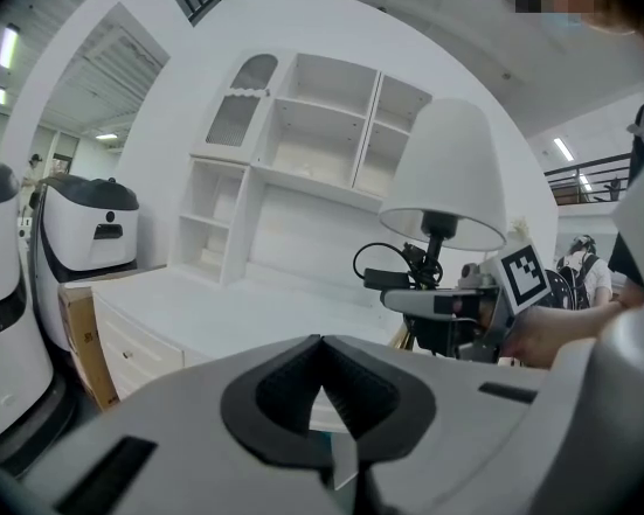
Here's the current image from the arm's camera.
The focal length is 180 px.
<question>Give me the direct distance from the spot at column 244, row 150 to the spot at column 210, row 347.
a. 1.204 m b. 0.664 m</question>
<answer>b</answer>
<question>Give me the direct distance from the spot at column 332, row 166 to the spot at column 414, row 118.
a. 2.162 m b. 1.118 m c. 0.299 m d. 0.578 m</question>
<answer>d</answer>
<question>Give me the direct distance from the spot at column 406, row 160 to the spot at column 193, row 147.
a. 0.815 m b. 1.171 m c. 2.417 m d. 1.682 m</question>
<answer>a</answer>
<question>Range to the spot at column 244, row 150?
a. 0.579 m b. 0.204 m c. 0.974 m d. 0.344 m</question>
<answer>a</answer>
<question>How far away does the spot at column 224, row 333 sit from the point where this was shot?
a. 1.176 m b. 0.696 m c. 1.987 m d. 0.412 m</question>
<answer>d</answer>
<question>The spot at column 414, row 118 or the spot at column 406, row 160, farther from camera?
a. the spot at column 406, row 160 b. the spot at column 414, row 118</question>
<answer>b</answer>
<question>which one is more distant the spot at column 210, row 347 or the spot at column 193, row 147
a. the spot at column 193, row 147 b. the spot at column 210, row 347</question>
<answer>a</answer>
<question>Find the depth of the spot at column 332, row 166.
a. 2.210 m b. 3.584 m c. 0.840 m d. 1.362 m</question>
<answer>c</answer>
